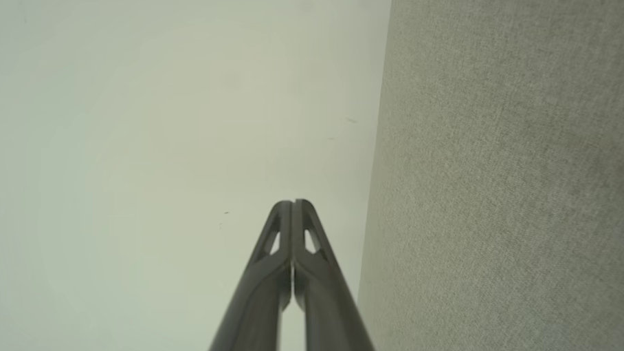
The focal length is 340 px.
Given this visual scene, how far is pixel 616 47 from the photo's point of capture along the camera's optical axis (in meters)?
0.13

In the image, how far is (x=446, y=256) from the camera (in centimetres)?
25.7

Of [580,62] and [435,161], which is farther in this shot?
[435,161]

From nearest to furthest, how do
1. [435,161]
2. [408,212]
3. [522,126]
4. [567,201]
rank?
[567,201], [522,126], [435,161], [408,212]

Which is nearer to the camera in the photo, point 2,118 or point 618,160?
point 618,160

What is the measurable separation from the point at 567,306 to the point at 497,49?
143 mm

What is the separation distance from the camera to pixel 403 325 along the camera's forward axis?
13.77 inches

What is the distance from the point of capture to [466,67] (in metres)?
0.23

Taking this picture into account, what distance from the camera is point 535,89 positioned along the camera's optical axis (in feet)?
0.57

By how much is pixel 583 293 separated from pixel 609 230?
32mm

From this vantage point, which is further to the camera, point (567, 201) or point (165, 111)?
point (165, 111)

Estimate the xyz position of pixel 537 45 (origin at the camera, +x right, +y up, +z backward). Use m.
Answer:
(0.112, 0.065, -0.172)

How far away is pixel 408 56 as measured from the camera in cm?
34.7

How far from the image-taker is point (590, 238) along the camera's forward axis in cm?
14.3

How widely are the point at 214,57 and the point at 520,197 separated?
0.43 meters

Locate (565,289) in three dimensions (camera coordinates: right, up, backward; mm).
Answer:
(120, -54, -154)

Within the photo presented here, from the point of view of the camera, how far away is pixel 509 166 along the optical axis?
19.1 cm

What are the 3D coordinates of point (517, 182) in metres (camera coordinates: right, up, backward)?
(0.113, -0.004, -0.185)

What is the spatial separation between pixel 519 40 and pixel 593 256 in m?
0.12

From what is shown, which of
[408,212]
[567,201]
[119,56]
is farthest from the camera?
[119,56]

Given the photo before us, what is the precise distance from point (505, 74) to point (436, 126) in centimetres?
8.6

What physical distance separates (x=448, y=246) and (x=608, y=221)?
12.6 cm

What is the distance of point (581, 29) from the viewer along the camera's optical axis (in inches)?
5.79
